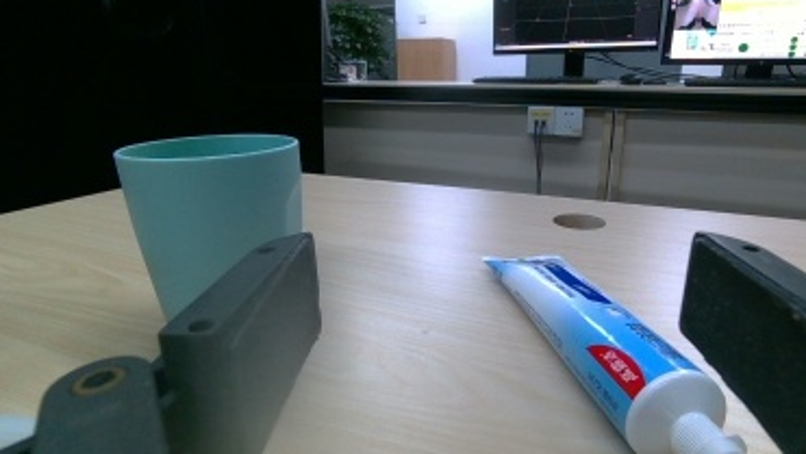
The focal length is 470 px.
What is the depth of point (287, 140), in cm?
26.9
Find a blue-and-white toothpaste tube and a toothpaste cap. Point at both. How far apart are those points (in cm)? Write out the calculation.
Blue-and-white toothpaste tube: pixel (661, 398), depth: about 15.7 cm
Toothpaste cap: pixel (709, 450), depth: about 14.1 cm
Gap across the image: about 1.2 cm
Depth gap = 15.7 - 14.1 = 1.6 cm
Straight-line distance = sqrt(gap across the image^2 + depth gap^2) = sqrt(1.2^2 + 1.6^2) = 2.0 cm
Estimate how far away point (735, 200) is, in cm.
132.8
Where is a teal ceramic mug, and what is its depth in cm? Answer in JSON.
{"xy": [209, 185], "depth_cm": 20.9}
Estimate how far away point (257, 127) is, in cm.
141.2
